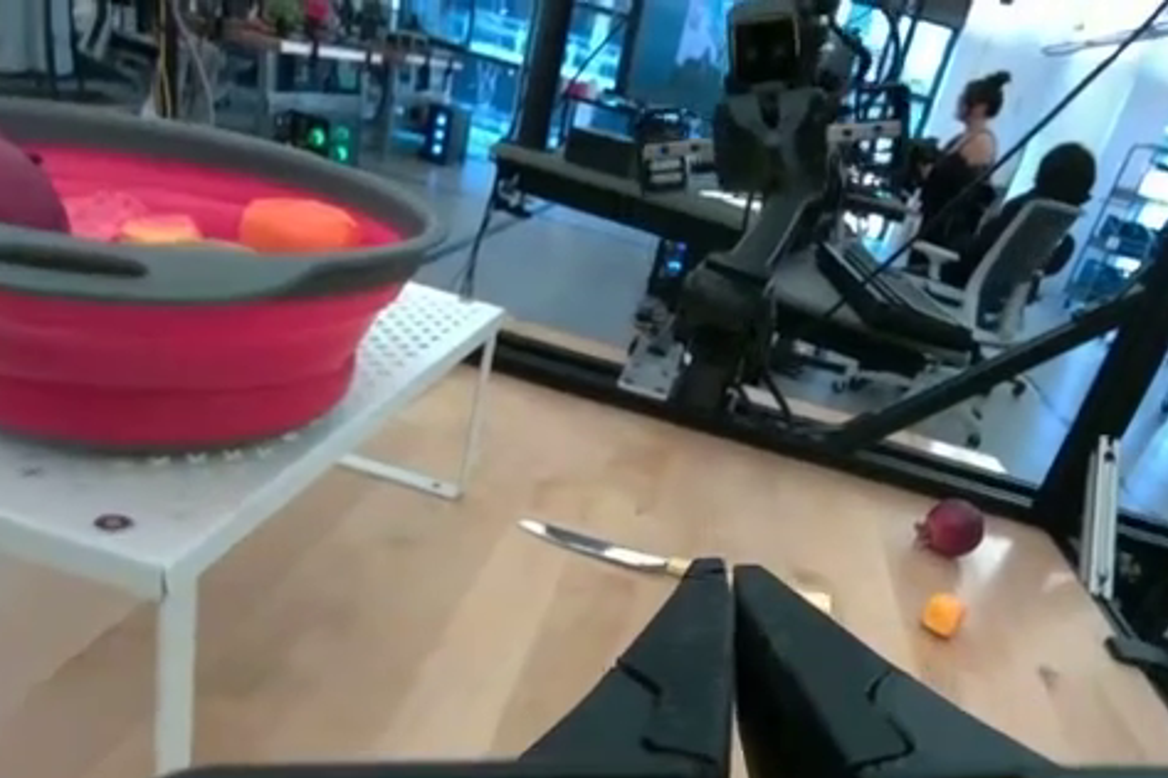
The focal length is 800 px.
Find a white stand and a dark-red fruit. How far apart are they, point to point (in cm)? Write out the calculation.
White stand: at (127, 522), depth: about 22.9 cm
Dark-red fruit: at (949, 532), depth: about 65.6 cm
Offset in the image plane: about 40.0 cm
Depth offset = 65.6 - 22.9 = 42.7 cm
Total distance = sqrt(offset in the image plane^2 + depth offset^2) = sqrt(40.0^2 + 42.7^2) = 58.5 cm
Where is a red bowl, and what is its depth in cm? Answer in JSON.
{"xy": [92, 344], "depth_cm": 21.3}
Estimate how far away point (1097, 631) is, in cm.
61.6
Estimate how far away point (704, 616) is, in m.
0.087
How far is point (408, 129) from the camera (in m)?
4.872
